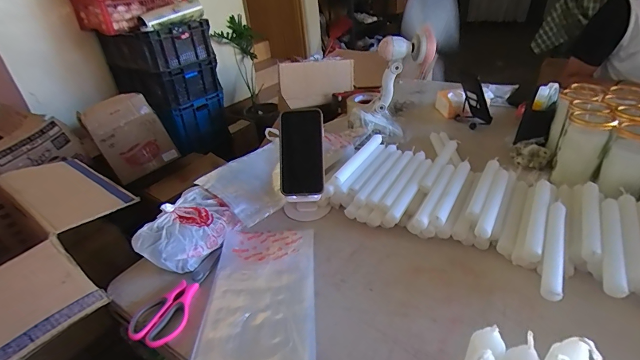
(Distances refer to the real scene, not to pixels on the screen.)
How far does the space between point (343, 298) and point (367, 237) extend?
0.14 meters

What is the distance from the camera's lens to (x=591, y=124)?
0.63m

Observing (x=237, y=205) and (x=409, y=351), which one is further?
(x=237, y=205)

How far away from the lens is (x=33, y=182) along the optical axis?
698 millimetres

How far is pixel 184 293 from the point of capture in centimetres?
53.1

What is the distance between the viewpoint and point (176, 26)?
1988 mm

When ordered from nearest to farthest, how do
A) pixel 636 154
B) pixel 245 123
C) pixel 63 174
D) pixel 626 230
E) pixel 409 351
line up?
pixel 409 351
pixel 626 230
pixel 636 154
pixel 63 174
pixel 245 123

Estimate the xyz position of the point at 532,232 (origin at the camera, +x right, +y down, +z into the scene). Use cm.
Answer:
(31.2, 7.7, 51.3)

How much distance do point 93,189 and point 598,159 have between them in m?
1.06

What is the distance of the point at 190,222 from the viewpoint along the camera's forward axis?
59.0 centimetres

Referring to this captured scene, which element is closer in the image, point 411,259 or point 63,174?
point 411,259

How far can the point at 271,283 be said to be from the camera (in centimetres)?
53.8

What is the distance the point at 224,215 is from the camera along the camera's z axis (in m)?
0.62

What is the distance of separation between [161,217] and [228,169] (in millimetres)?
168

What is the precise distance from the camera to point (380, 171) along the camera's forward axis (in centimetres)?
69.7

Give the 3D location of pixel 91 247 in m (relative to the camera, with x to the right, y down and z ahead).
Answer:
(-0.837, 0.246, 1.276)

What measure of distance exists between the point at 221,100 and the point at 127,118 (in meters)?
0.68

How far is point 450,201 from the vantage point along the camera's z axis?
0.59 meters

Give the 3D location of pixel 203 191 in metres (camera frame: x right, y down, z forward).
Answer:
(-0.217, 0.021, 0.649)

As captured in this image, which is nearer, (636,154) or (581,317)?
(581,317)

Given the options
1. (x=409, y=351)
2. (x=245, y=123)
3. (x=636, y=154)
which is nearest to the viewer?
(x=409, y=351)

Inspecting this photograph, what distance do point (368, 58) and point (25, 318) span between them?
159.4cm

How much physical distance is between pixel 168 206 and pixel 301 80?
89.1cm
